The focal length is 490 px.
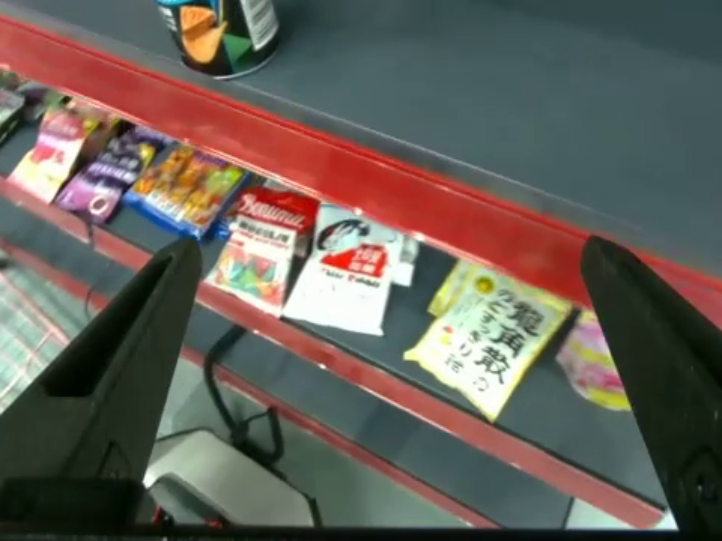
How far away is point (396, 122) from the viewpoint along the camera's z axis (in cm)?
26.9

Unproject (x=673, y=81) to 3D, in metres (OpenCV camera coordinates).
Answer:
(0.172, -0.104, 0.275)

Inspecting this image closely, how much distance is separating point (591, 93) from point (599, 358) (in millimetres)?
351

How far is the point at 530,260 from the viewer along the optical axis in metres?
0.250

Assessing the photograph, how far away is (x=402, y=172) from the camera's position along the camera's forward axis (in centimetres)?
26.3

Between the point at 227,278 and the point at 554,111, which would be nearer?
the point at 554,111

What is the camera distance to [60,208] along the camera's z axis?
0.798 meters

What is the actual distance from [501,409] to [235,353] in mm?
656

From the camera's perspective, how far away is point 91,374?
0.271 ft

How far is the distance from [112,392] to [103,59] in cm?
32.1

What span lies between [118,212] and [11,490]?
2.660 ft

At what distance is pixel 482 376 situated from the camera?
0.607m

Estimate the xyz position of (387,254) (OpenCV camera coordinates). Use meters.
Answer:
(0.037, -0.020, 0.668)

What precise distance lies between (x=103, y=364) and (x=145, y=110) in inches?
11.48

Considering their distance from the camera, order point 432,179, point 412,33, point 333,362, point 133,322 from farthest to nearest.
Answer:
point 333,362, point 412,33, point 432,179, point 133,322

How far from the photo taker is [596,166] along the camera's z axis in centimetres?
24.6

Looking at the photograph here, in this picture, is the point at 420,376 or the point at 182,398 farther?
the point at 182,398

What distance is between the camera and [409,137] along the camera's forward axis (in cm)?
26.2

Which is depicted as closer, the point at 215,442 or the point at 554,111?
the point at 554,111

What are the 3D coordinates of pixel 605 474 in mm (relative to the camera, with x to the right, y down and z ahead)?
(280, 233, 568)

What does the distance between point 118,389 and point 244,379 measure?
3.346 ft

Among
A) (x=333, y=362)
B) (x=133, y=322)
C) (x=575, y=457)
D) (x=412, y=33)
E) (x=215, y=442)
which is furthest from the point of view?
(x=215, y=442)

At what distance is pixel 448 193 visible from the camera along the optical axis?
25.6cm
